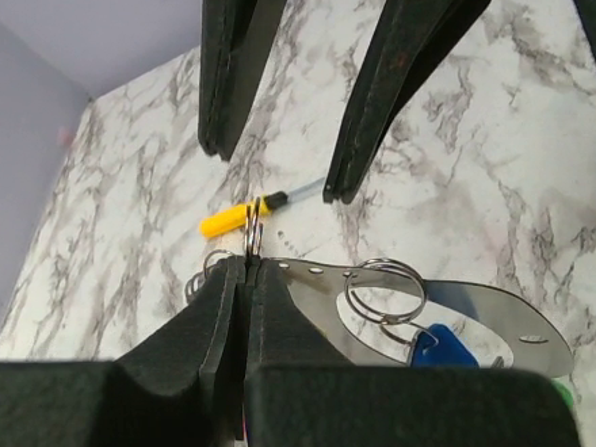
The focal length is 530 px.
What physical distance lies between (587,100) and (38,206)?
71.4 centimetres

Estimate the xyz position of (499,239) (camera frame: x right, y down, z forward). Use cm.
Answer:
(13.8, 1.1, 37.2)

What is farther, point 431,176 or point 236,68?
point 431,176

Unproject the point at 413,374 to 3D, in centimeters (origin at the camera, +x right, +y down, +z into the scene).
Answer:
(0.7, 1.0, 3.5)

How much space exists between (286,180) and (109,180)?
309 millimetres

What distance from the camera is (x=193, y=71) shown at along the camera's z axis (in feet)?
2.42

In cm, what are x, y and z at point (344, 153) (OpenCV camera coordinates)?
(1.1, -1.7, 12.7)

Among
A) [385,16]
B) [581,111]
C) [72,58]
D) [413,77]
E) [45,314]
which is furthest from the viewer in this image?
[72,58]

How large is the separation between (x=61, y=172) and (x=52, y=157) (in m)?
0.04

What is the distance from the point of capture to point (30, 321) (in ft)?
2.08

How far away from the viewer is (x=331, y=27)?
607mm

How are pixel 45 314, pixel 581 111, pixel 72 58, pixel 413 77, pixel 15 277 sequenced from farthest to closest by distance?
pixel 72 58, pixel 15 277, pixel 45 314, pixel 581 111, pixel 413 77

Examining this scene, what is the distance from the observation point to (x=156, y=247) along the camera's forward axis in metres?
0.57

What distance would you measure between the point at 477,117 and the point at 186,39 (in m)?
0.52

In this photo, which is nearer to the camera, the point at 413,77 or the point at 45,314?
the point at 413,77

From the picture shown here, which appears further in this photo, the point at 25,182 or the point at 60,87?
the point at 60,87

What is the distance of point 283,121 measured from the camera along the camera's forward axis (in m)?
0.57

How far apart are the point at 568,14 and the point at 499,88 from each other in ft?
0.28

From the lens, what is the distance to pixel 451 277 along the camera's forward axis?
377 mm

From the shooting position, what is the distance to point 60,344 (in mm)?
578

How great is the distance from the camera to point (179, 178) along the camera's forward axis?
0.62 m

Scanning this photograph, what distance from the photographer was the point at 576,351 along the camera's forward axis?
31.3cm

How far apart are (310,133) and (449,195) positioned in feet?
0.57
